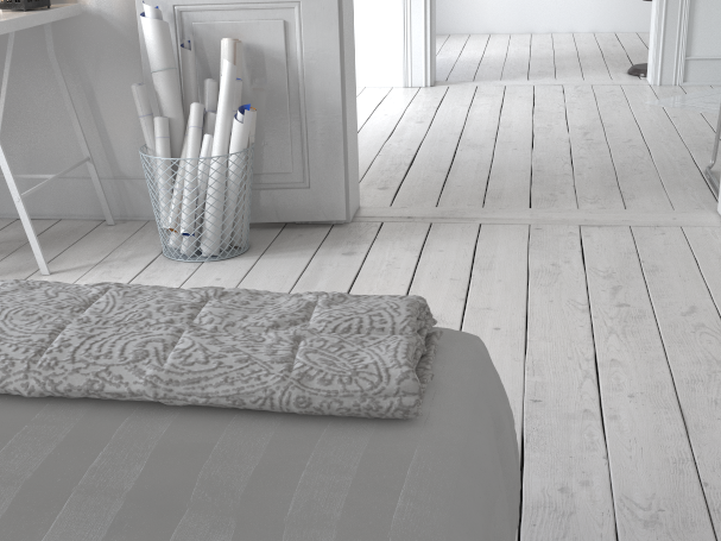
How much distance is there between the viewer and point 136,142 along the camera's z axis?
152 inches

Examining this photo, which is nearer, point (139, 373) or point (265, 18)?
point (139, 373)

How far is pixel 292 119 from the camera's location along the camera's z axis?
12.0 ft

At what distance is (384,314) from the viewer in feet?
4.20

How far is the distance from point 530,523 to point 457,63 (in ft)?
19.7

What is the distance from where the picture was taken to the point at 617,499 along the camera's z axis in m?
1.97

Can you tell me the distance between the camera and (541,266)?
10.8 ft

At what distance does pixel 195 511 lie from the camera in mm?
967

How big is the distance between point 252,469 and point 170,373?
0.57 ft

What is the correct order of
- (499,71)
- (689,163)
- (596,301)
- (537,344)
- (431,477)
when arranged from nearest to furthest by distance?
(431,477) → (537,344) → (596,301) → (689,163) → (499,71)

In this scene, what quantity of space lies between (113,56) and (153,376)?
283 centimetres

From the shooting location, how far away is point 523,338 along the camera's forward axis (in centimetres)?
275

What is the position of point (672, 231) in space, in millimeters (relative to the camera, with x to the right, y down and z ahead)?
(1066, -132, 3610)

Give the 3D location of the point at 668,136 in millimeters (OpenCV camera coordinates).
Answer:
(1465, -636, 5066)

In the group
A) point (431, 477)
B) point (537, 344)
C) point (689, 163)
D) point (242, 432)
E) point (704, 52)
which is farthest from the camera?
point (704, 52)

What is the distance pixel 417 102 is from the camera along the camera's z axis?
6.13 m

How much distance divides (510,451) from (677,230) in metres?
2.57

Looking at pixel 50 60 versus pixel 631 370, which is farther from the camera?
pixel 50 60

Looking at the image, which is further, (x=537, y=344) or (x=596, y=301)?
(x=596, y=301)

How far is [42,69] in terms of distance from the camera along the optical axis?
3.83 m

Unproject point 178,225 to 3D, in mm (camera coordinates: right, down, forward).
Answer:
(-583, -143, 3398)

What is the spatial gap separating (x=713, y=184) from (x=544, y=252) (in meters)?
1.12

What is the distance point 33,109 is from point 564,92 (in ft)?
11.3
